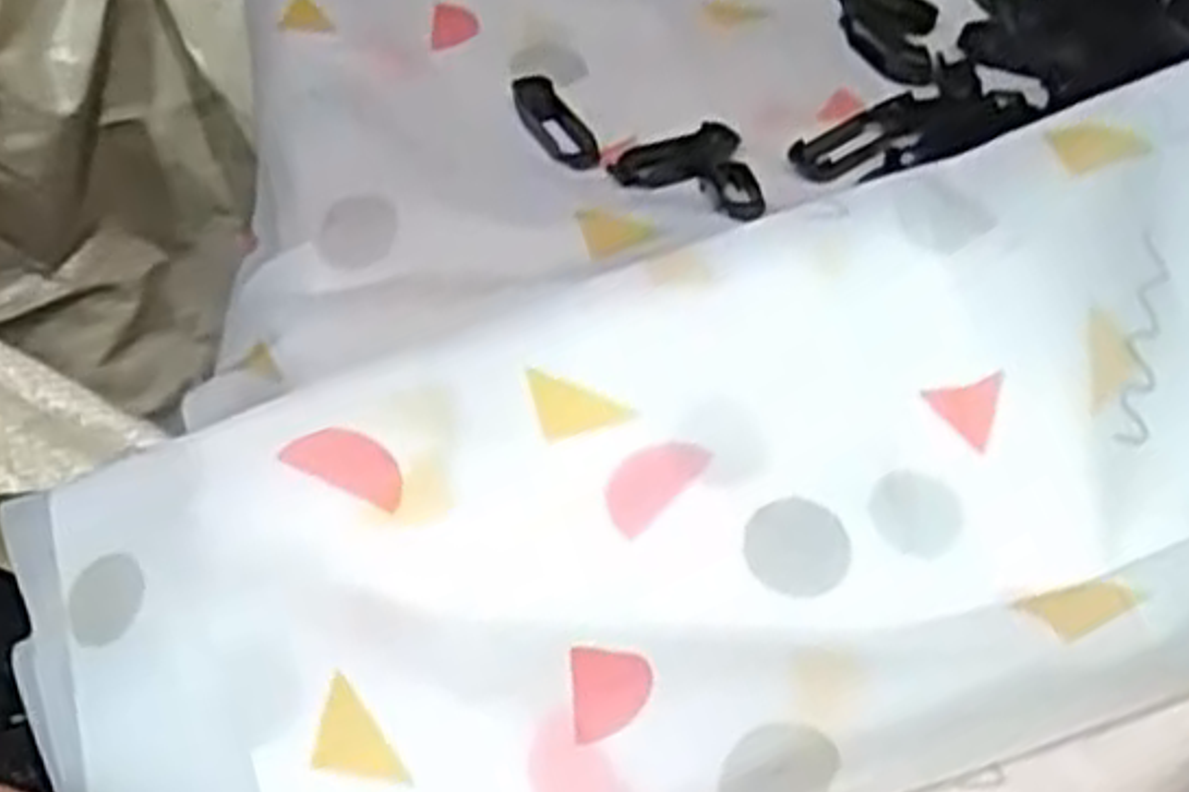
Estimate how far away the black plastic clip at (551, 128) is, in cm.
59.5
